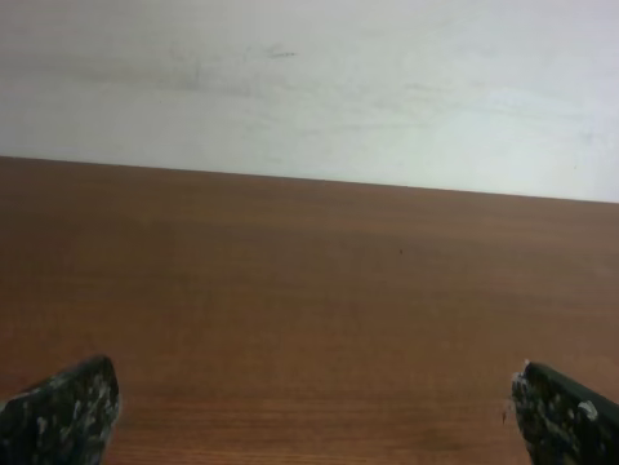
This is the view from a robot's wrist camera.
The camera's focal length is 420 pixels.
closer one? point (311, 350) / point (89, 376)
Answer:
Point (89, 376)
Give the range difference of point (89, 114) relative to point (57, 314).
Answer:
246 mm
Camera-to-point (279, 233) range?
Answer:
487 mm
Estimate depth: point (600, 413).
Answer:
69 mm
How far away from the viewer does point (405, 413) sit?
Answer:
287 mm
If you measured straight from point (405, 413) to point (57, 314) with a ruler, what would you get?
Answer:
286 mm
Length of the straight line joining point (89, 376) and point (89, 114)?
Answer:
606 mm
